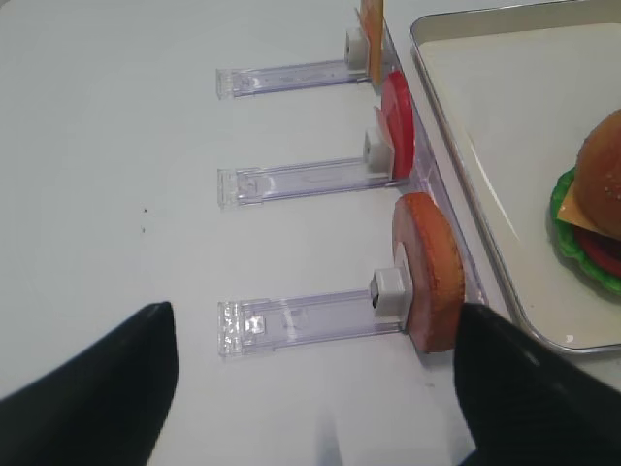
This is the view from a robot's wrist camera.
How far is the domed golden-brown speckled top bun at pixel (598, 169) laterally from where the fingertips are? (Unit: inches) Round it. right: 7
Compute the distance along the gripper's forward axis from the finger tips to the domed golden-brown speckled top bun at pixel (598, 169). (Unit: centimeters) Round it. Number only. 18
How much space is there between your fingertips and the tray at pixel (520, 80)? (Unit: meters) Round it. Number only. 0.41
